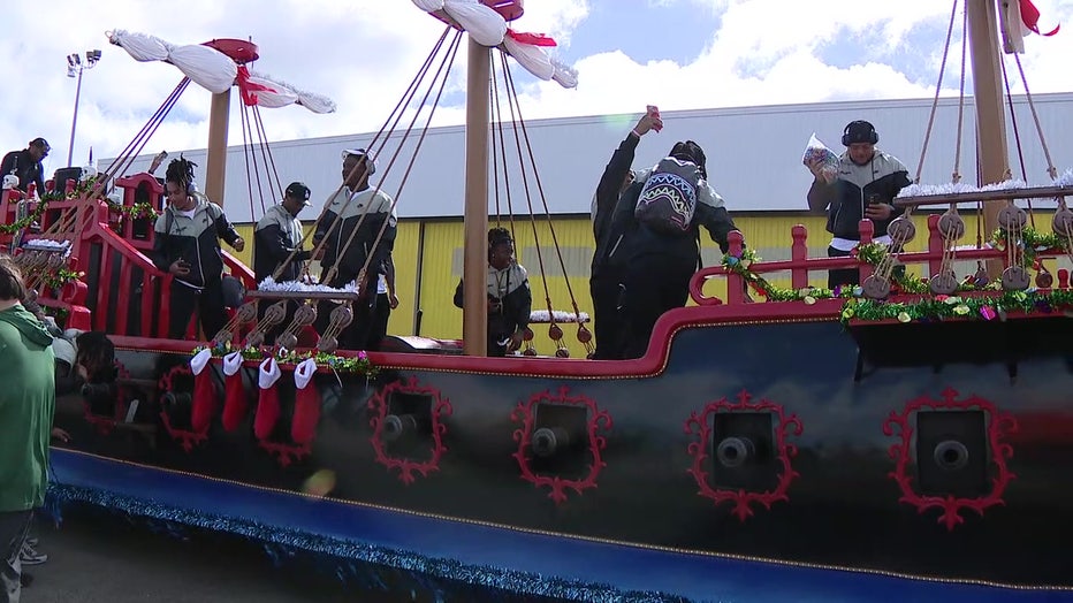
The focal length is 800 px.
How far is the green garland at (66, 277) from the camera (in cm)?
511.3
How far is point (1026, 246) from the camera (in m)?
2.74
